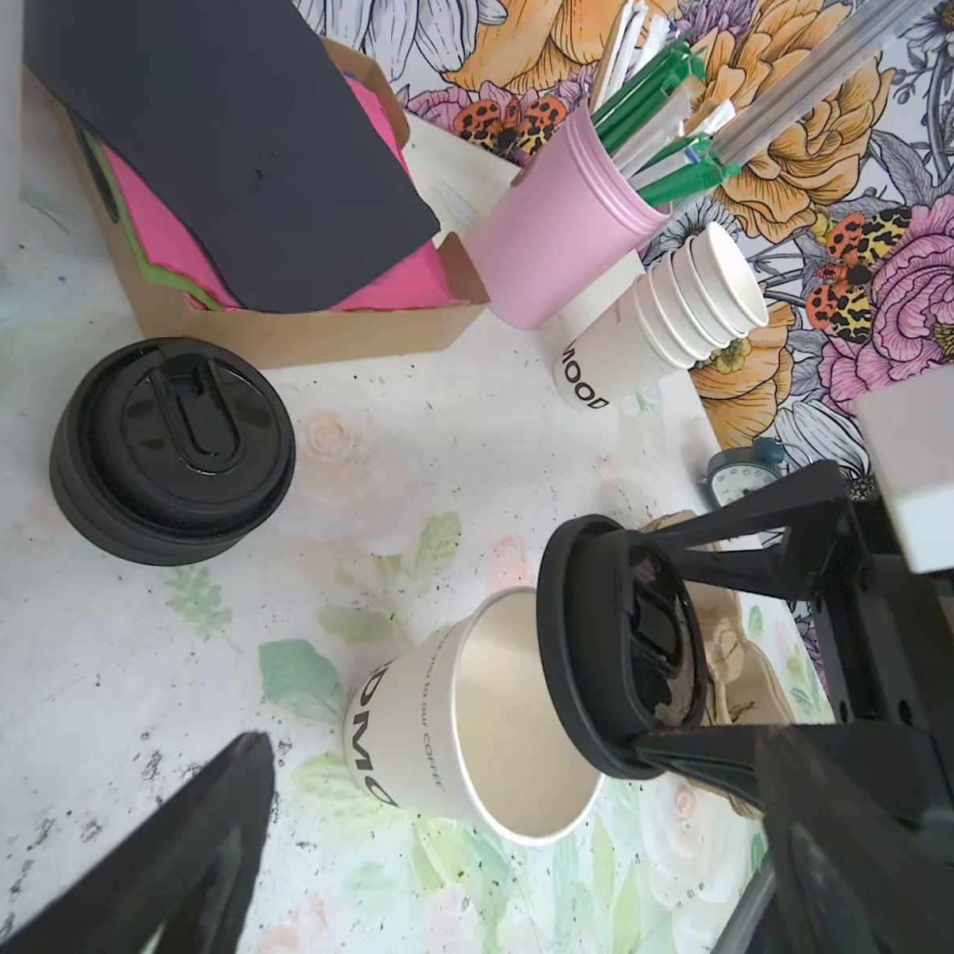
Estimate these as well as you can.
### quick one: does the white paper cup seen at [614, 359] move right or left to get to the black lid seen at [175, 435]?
left

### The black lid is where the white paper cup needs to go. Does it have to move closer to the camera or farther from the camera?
closer

